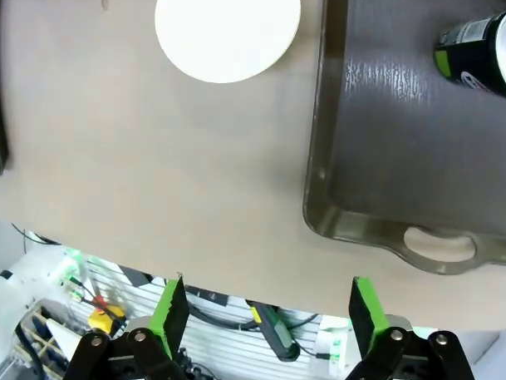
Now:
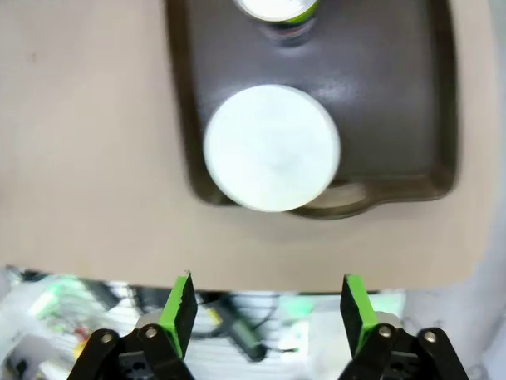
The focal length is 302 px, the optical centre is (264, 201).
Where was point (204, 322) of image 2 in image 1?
[241, 313]
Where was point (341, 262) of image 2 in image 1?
[422, 303]
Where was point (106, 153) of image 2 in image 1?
[189, 146]
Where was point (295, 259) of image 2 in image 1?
[381, 294]
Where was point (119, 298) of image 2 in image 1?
[150, 276]
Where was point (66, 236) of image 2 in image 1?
[113, 224]
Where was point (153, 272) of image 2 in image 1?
[217, 280]
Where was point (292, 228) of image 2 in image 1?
[390, 267]
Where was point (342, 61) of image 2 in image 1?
[495, 116]
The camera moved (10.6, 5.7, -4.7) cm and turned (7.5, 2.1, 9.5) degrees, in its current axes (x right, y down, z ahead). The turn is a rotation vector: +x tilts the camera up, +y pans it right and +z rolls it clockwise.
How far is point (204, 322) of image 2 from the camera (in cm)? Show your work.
Match in image 1: (241, 313)
Lens distortion: too large to triangulate
Depth by eye ≈ 61.9 cm
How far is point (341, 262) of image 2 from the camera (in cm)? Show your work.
Match in image 1: (422, 303)
Lens distortion: too large to triangulate
Depth by eye ≈ 35.1 cm
